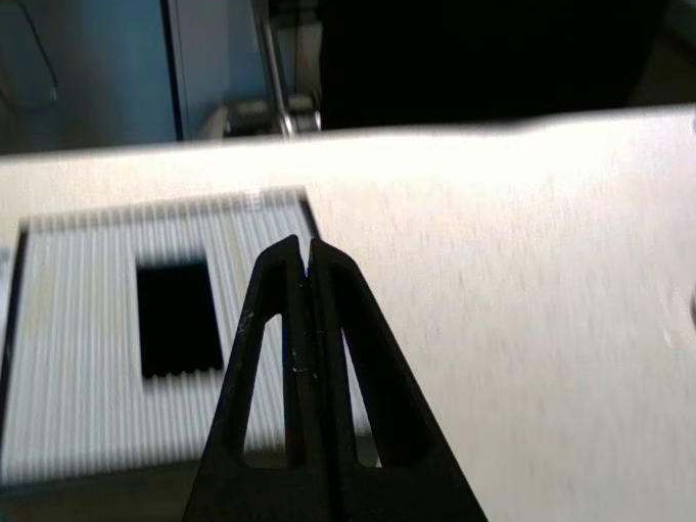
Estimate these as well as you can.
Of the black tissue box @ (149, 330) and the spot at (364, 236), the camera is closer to the black tissue box @ (149, 330).
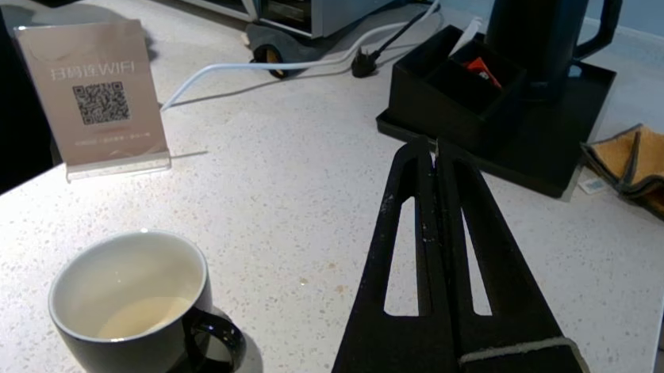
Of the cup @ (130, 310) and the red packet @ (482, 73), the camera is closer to the cup.
